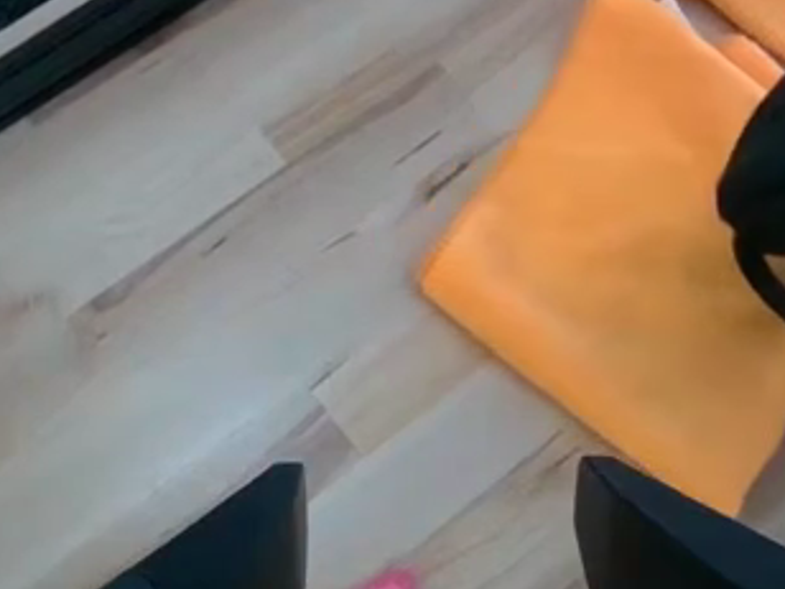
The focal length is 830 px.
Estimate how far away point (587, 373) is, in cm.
36.6
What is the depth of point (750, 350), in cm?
37.3
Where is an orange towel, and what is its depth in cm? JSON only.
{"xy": [584, 271], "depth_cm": 37.9}
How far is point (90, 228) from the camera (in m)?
0.381
